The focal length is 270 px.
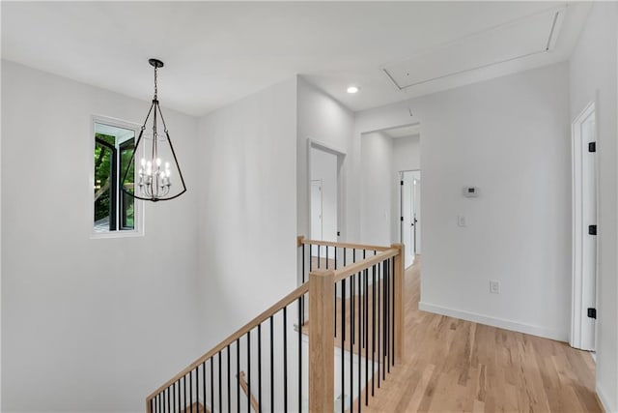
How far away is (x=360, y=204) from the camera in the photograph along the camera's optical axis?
4141 millimetres

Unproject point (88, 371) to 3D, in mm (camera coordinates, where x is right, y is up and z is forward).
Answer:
(-2673, -2000, 3219)

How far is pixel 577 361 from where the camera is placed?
226 cm

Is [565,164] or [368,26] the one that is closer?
[368,26]

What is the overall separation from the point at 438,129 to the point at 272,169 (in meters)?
2.15

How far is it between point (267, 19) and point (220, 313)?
3.78 meters

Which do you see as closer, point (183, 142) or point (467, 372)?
point (467, 372)

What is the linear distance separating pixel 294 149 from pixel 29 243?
2.95 metres

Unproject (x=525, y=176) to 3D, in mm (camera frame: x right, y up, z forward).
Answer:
(2298, 317, 2816)

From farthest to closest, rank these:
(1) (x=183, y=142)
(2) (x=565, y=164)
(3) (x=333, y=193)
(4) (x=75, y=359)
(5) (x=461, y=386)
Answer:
(3) (x=333, y=193), (1) (x=183, y=142), (4) (x=75, y=359), (2) (x=565, y=164), (5) (x=461, y=386)

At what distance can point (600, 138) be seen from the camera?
1799 mm

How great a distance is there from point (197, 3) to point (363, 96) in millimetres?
2210

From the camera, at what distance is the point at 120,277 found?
3514 millimetres

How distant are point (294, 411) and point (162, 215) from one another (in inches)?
124

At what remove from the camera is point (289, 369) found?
306 cm

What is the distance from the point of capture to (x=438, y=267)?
332cm

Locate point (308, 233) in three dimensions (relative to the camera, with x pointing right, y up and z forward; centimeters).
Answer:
(-1, -32, 312)

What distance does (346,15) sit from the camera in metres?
2.01

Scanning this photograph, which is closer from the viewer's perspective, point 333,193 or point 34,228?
point 34,228

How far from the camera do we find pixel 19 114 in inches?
107

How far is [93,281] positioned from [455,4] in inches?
181

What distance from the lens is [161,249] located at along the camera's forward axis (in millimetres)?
3963

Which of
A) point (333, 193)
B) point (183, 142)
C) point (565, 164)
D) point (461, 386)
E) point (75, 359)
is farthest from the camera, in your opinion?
point (333, 193)
